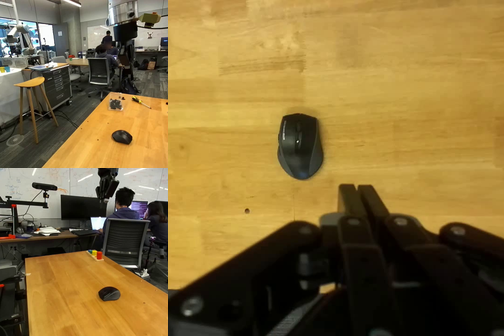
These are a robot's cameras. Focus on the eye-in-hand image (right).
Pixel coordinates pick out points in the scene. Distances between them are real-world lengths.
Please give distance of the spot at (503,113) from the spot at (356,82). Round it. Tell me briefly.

They're about 22 cm apart.

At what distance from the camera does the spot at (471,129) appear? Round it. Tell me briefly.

The spot at (471,129) sits about 54 cm away.

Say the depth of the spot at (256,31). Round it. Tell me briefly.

It's 50 cm away.

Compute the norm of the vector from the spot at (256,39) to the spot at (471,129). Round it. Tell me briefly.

That's roughly 35 cm.

